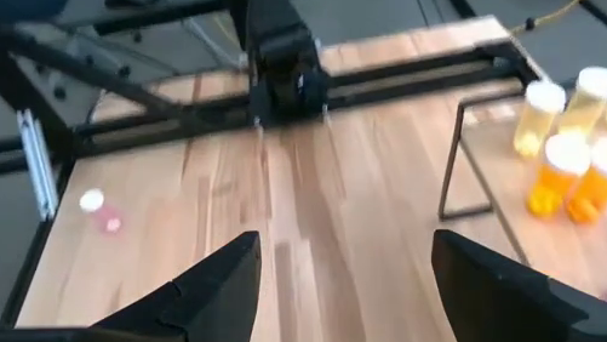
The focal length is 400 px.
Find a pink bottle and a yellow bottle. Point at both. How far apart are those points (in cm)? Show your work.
Pink bottle: at (93, 204), depth ≈ 48.6 cm
Yellow bottle: at (545, 95), depth ≈ 29.4 cm
Gap across the image ≈ 45.8 cm
Depth gap = 48.6 − 29.4 = 19.2 cm
Distance = √(gap across the image² + depth gap²) = √(45.8² + 19.2²) = 49.7 cm
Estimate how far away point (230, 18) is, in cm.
89.7
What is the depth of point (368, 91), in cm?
62.8
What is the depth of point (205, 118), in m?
0.61
